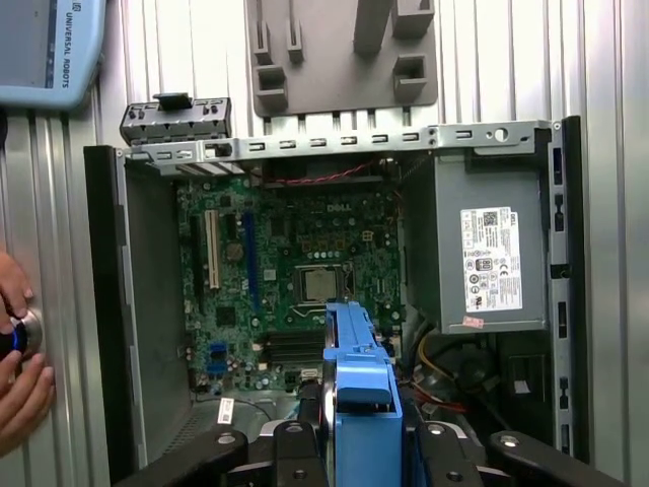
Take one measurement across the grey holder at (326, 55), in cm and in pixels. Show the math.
Actual size ≈ 20.4 cm
Edges: (251, 58), (434, 49)
Apparent size = √((434 - 251)² + (58 - 49)²) = 183 px
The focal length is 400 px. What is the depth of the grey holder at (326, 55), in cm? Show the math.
Distance from the camera = focal length × actual size / apparent size = 400 × 20.4 / 183 = 44.6 cm
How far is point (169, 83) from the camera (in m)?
0.459
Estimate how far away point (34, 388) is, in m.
0.458
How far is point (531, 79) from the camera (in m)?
0.448
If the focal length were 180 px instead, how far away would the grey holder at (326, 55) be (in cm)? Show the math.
Distance from the camera = focal length × actual size / apparent size = 180 × 20.4 / 183 = 20.1 cm
